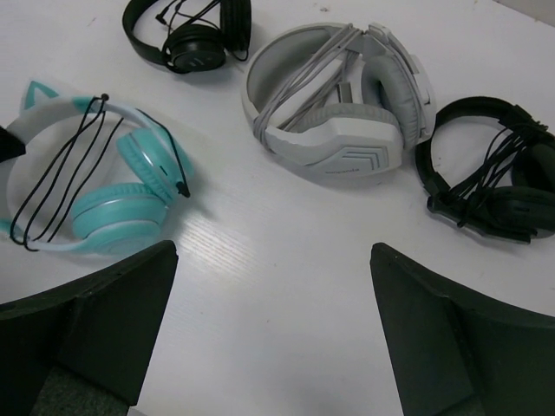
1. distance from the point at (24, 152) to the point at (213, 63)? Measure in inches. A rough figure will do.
9 in.
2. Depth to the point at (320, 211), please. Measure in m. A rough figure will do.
0.41 m.
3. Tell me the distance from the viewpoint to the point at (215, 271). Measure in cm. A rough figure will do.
38 cm.
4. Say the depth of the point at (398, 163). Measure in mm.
365 mm.
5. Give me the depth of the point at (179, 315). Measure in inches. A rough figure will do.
14 in.
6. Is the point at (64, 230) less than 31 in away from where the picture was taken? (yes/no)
Yes.
